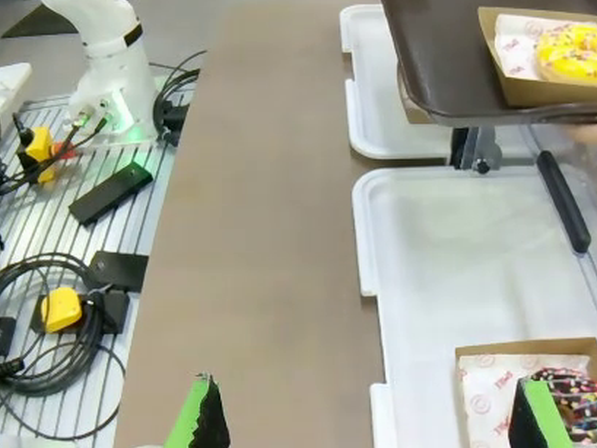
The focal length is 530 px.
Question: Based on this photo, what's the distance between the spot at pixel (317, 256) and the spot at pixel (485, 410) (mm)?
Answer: 245

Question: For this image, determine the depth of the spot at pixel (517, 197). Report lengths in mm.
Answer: 604

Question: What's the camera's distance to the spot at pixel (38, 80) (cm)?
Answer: 268.2

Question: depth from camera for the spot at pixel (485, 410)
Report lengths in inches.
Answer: 16.8

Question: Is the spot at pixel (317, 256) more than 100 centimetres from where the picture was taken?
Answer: no

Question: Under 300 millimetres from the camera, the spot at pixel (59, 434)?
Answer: no

